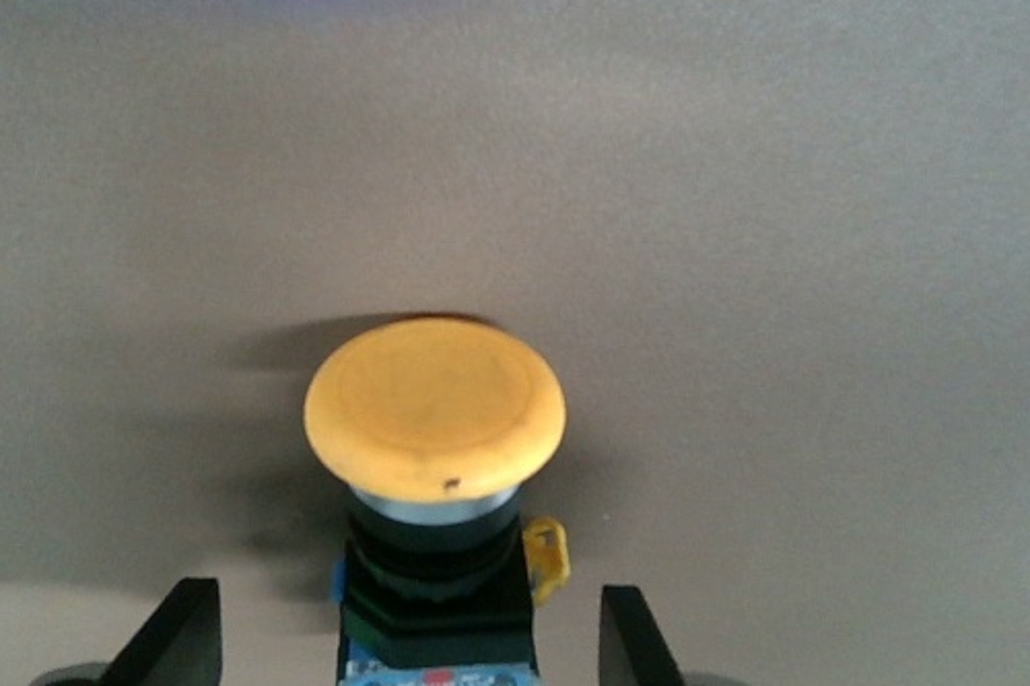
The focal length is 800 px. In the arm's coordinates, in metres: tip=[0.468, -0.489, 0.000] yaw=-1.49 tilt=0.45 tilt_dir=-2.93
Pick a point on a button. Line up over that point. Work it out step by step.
Button: at (435, 435)
Going straight down, the gripper lands at: (409, 642)
Error right in the image ≈ 0.007 m
Error up in the image ≈ 0.071 m
Image right, in the arm's axes = (cos(yaw), sin(yaw)) = (cos(-1.49), sin(-1.49)) = (0.081, -0.997)
Image up, in the arm's axes = (-sin(yaw), cos(yaw)) = (0.997, 0.081)
Move = error right × image right + error up × image up = 0.007 × (0.081, -0.997) + 0.071 × (0.997, 0.081) = (0.071, -0.001) m
New position = tip + move = (0.468, -0.489) + (0.071, -0.001) = (0.539, -0.490) m
Length of the move = √(0.071² + (-0.001)²) = 0.071 m
Lined up to begin with (within 0.02 m)? 0.071 ≥ 0.02, so no
